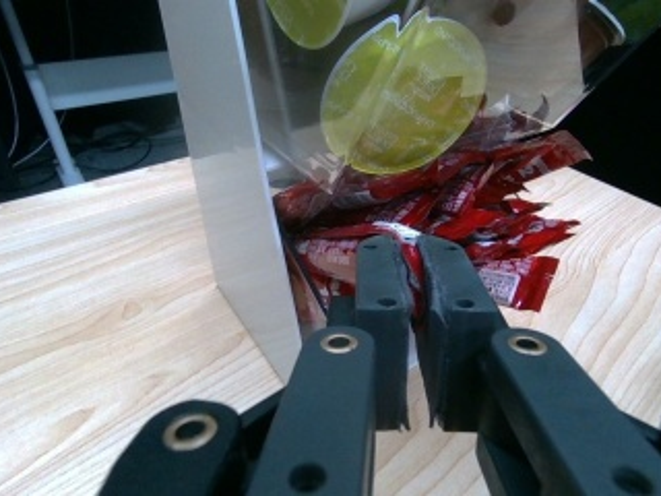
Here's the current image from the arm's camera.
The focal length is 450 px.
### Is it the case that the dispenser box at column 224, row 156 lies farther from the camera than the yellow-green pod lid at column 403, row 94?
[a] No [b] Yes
b

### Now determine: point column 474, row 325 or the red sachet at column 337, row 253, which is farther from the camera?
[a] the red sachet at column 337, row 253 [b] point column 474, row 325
a

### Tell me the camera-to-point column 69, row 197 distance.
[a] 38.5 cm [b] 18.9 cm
a

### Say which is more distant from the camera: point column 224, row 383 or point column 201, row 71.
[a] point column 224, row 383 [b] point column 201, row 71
a

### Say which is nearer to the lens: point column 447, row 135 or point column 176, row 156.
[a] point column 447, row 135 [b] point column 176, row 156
a

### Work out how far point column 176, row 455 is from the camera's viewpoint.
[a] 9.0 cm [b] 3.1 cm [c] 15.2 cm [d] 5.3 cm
d

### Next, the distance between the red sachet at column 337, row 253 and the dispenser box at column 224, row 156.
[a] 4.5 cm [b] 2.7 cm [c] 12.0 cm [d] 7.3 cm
d

